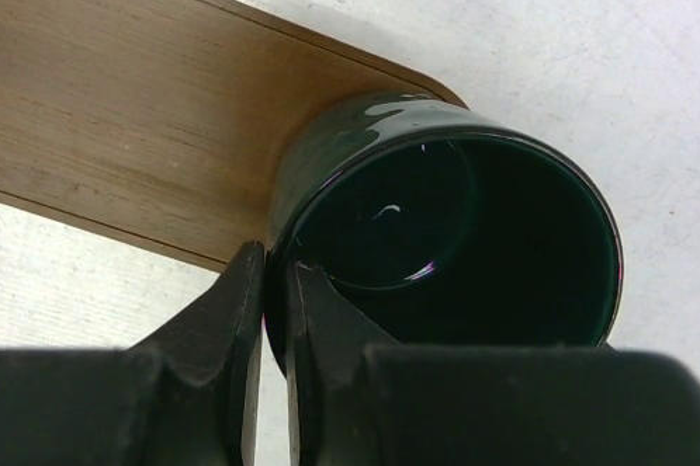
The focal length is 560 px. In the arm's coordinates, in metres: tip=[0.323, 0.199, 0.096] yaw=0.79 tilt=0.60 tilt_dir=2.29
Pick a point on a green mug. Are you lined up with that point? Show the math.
Green mug: at (460, 230)
Where the gripper would land if lowered straight down: (267, 190)
Offset right in the image ≈ 0.075 m
Offset up in the image ≈ -0.016 m
Image right, in the arm's axes = (cos(yaw), sin(yaw)) = (cos(0.79), sin(0.79)) = (0.704, 0.710)
Image up, in the arm's axes = (-sin(yaw), cos(yaw)) = (-0.710, 0.704)
Move = offset right × image right + offset up × image up = 0.075 × (0.704, 0.710) + (-0.016) × (-0.710, 0.704) = (0.064, 0.042) m
Goal = tip + move = (0.323, 0.199) + (0.064, 0.042) = (0.387, 0.241) m
Length of the move = √(0.064² + 0.042²) = 0.077 m
Lined up (within 0.02 m)? 0.077 ≥ 0.02, so no
